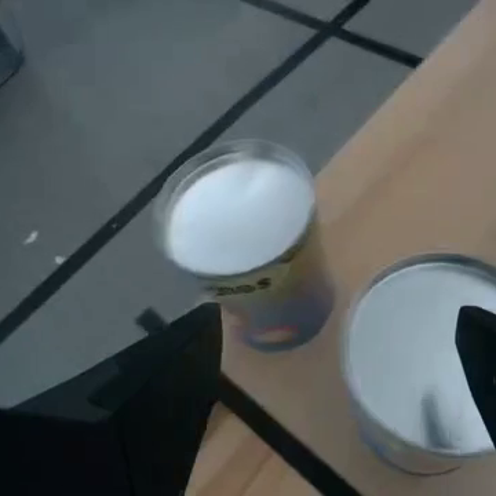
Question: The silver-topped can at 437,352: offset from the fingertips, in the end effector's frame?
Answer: right by 3.1cm, then down by 2.4cm, then forward by 2.7cm

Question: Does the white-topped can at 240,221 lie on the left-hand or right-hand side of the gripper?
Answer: left

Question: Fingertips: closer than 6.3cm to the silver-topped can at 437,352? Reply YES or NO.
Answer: YES

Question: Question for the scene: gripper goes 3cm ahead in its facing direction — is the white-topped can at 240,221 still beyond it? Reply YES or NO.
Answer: YES

